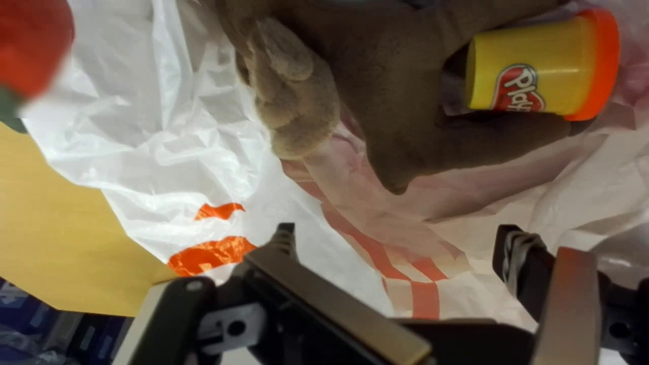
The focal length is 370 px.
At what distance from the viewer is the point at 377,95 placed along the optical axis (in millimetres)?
198

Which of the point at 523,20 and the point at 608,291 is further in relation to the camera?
the point at 523,20

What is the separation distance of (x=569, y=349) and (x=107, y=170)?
0.230 meters

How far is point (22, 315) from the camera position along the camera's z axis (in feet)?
10.140

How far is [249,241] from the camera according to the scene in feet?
0.954

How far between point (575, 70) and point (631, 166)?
0.096m

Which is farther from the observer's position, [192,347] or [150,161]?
[150,161]

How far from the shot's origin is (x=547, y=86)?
183 millimetres

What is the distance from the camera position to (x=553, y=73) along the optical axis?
0.179 meters

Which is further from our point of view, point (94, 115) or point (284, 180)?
point (284, 180)

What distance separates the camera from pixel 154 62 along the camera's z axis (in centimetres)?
19.7

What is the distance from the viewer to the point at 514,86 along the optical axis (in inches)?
7.30

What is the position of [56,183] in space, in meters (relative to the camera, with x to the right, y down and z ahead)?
(-0.303, -0.001, 0.419)

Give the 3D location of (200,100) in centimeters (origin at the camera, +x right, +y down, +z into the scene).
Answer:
(-7.4, -5.0, 21.8)

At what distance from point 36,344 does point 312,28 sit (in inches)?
163.66

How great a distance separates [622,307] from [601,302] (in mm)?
22

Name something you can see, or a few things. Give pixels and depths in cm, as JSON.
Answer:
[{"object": "brown stuffed toy", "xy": [400, 96], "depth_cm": 19.9}, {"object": "yellow tub", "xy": [527, 76], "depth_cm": 18.1}]

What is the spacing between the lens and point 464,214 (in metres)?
0.302
